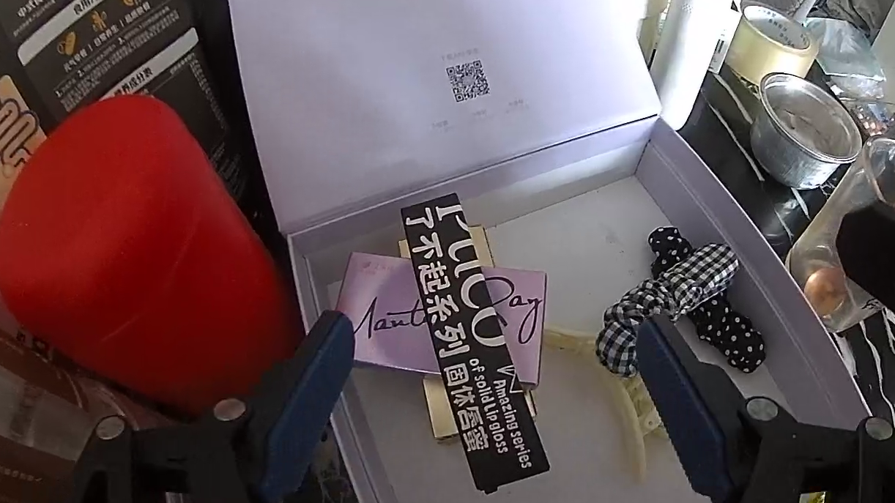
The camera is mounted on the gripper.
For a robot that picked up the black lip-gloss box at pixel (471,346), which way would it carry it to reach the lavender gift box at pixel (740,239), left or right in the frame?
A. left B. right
B.

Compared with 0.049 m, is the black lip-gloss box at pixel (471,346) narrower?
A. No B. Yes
B.

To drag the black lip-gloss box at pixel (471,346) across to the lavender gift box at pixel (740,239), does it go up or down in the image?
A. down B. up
B.

